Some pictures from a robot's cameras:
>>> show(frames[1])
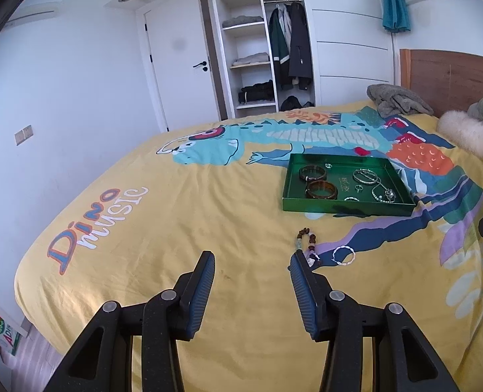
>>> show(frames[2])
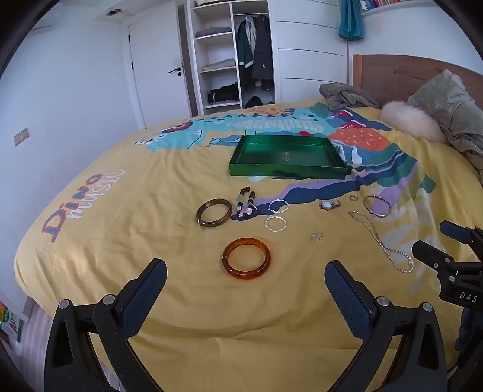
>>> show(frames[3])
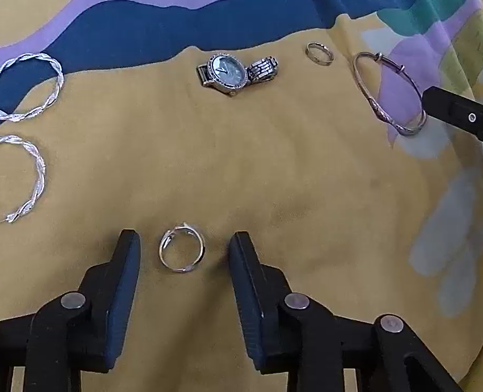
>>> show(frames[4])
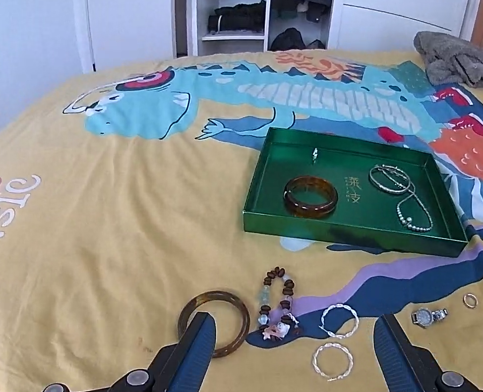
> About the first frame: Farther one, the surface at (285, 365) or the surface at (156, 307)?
surface at (285, 365)
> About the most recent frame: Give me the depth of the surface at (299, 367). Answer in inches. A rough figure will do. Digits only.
10
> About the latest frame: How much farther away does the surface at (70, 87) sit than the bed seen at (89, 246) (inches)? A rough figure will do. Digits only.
25
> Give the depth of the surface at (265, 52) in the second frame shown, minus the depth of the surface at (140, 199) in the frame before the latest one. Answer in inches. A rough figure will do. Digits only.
44
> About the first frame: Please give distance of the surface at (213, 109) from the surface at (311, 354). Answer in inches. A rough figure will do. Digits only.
87
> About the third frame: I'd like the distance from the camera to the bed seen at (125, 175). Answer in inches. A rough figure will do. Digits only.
5
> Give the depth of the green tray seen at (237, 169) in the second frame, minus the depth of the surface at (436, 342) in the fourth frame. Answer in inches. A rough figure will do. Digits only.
8
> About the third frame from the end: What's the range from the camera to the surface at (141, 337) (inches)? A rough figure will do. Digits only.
7
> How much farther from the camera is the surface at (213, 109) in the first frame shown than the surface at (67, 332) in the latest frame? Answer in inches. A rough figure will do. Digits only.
70
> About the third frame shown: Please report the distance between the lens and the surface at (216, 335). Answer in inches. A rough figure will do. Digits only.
4
